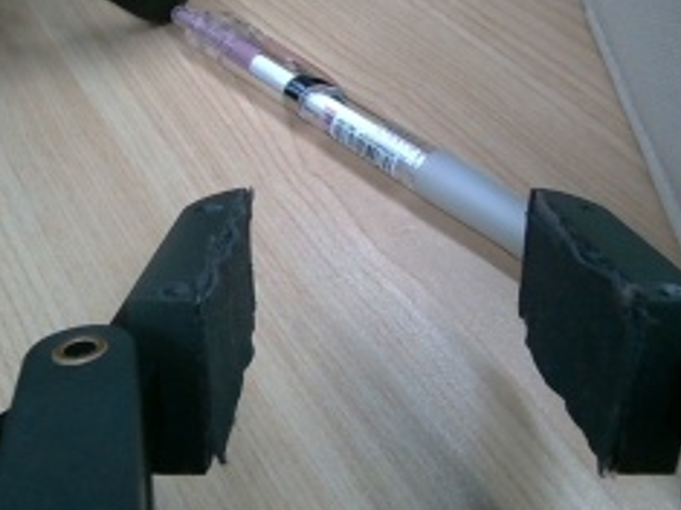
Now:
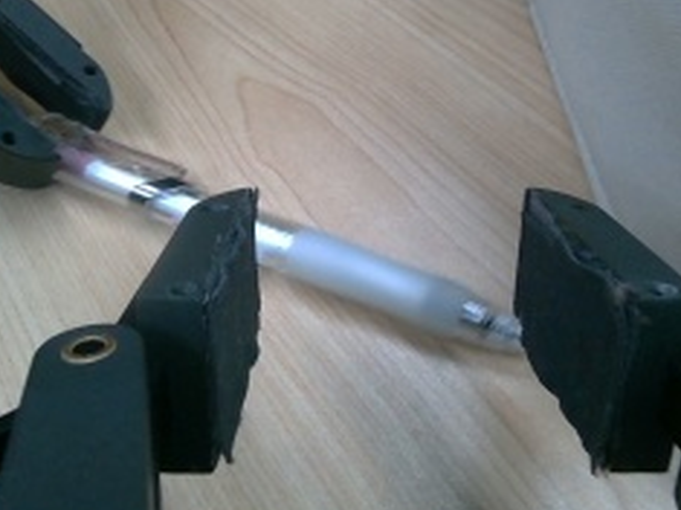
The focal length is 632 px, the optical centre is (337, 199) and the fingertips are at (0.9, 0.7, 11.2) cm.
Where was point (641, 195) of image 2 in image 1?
out of view
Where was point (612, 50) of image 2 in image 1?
out of view
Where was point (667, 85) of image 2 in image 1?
out of view
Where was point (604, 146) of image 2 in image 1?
out of view
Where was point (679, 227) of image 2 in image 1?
out of view
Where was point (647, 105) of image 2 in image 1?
out of view
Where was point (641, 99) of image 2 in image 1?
out of view
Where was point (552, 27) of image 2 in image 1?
[617, 33]
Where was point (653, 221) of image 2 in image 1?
out of view
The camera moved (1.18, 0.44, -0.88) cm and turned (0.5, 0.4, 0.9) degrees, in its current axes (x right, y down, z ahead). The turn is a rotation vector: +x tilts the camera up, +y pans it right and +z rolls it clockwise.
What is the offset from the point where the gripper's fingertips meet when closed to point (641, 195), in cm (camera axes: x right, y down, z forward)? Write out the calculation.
Same point in image 1: out of view, so can't triangulate
Depth: about 12.0 cm
Right of the camera = (x - centre x) * depth / focal length = (641 - 337) * 12.0 / 632 = 5.8 cm
Down from the camera = (y - centre y) * depth / focal length = (195 - 199) * 12.0 / 632 = -0.1 cm
From the fingertips = (right, down, depth) - fingertips = (5.8, -0.1, 12.0) - (0.9, 0.7, 11.2) = (4.9, -0.8, 0.8) cm
Would the fingertips close on that exact spot? maybe
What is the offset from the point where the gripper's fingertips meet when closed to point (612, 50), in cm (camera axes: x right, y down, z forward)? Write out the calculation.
Same point in image 1: out of view, so can't triangulate
Depth: about 12.3 cm
Right of the camera = (x - centre x) * depth / focal length = (612 - 337) * 12.3 / 632 = 5.4 cm
Down from the camera = (y - centre y) * depth / focal length = (50 - 199) * 12.3 / 632 = -2.9 cm
From the fingertips = (right, down, depth) - fingertips = (5.4, -2.9, 12.3) - (0.9, 0.7, 11.2) = (4.5, -3.6, 1.1) cm
Would the fingertips close on that exact spot? no
